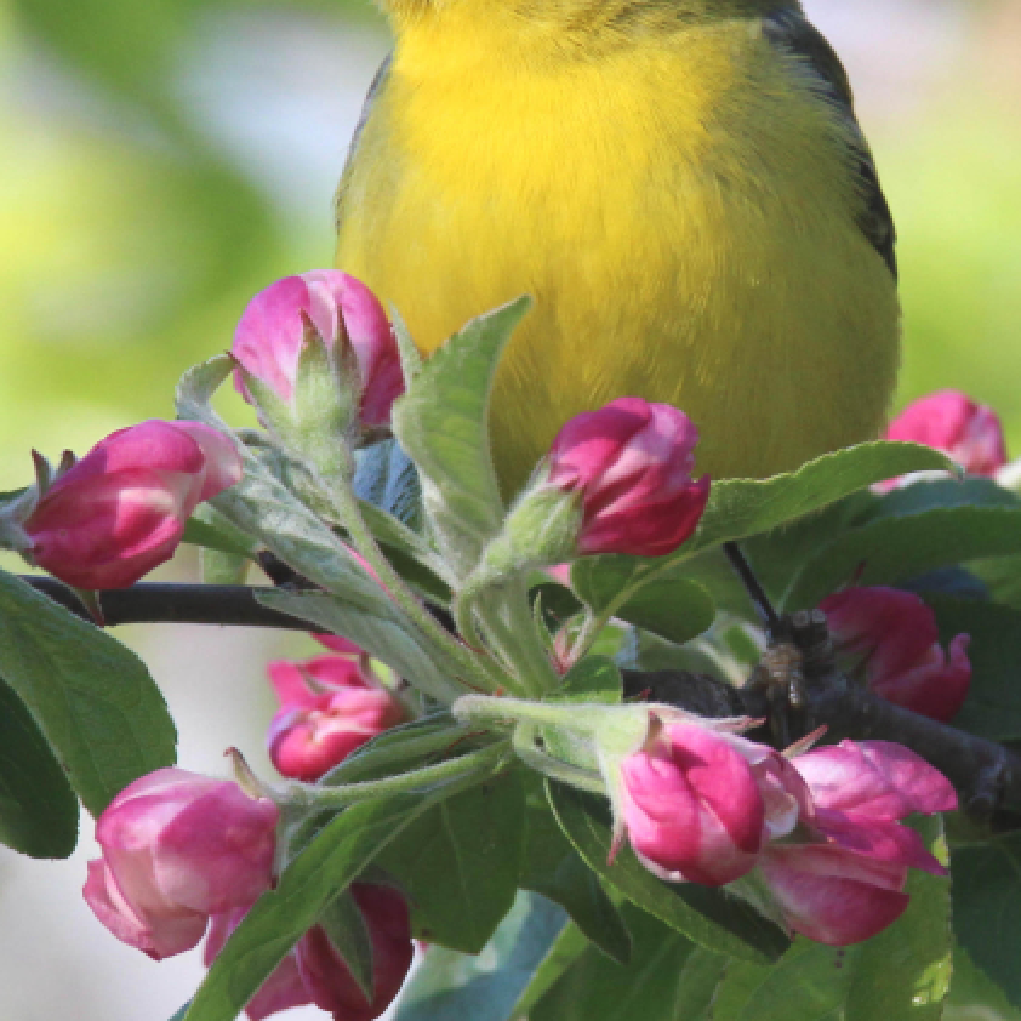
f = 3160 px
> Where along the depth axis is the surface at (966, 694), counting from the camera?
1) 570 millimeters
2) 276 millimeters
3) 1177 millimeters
2
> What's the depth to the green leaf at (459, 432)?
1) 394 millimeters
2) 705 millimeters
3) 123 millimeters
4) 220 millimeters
4
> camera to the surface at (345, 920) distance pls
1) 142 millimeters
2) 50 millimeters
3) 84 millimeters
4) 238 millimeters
4
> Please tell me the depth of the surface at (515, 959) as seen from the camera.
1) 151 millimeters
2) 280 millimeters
2
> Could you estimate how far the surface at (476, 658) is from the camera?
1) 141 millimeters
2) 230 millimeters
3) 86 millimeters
2
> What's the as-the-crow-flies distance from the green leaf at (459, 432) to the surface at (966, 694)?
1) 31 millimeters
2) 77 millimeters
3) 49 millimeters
2
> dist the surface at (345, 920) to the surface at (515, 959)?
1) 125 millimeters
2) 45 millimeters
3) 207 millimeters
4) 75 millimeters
2
